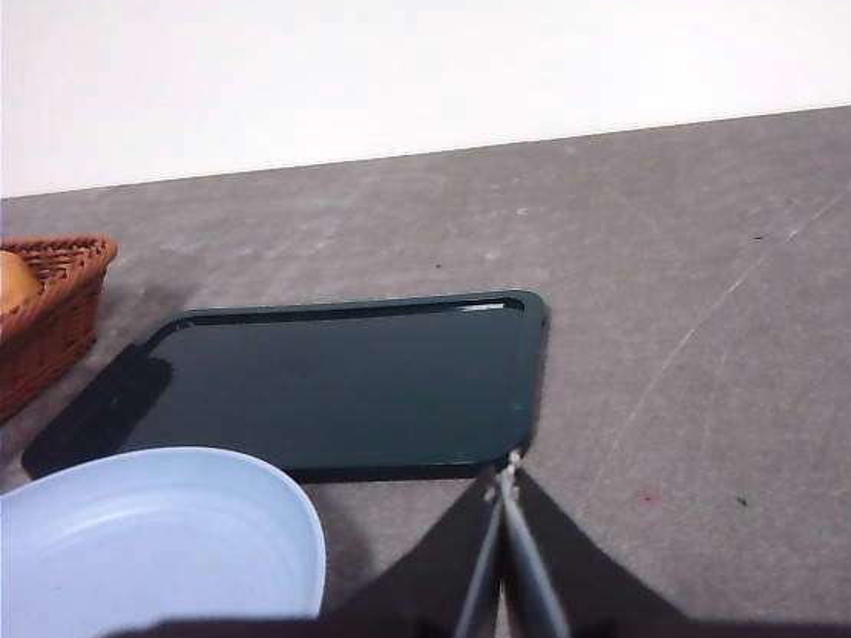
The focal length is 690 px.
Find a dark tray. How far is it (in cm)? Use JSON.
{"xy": [330, 385], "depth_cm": 38.9}
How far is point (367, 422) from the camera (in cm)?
35.4
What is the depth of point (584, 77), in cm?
69.8
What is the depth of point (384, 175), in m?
0.707
